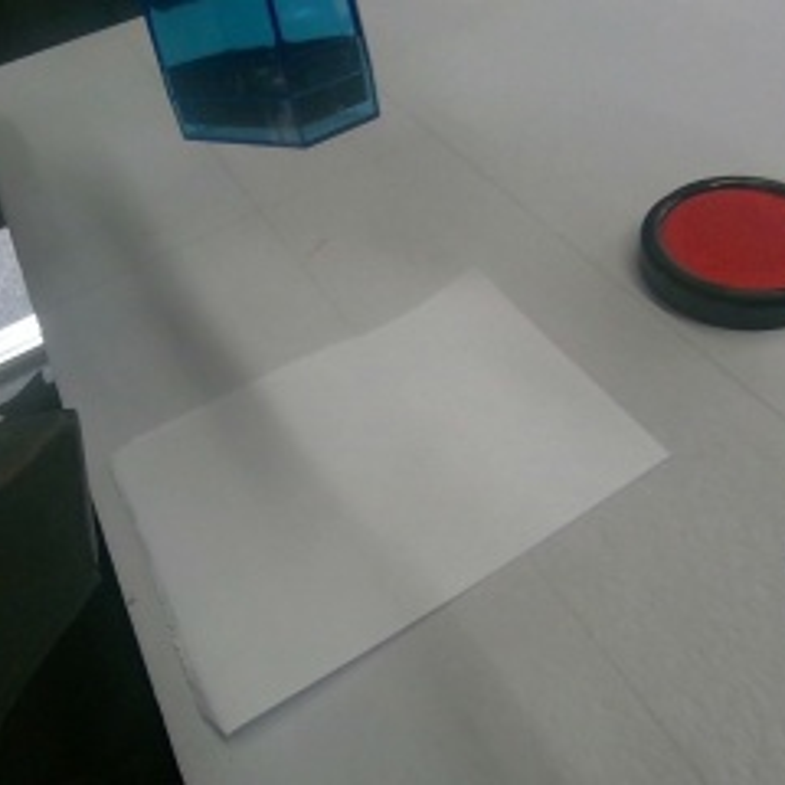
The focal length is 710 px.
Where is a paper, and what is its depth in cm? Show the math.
Pixel: (387, 492)
Opposite edges: (160, 598), (568, 358)
Apparent span = √((568 - 160)² + (598 - 358)²) = 473 px
Actual span ≈ 15.2 cm
Distance = focal length × actual span / apparent span = 710 × 15.2 / 473 = 22.8 cm
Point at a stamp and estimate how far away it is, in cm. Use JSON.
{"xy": [266, 63], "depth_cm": 14.0}
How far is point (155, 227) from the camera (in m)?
0.322
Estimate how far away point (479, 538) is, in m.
0.207
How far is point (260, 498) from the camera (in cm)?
22.6
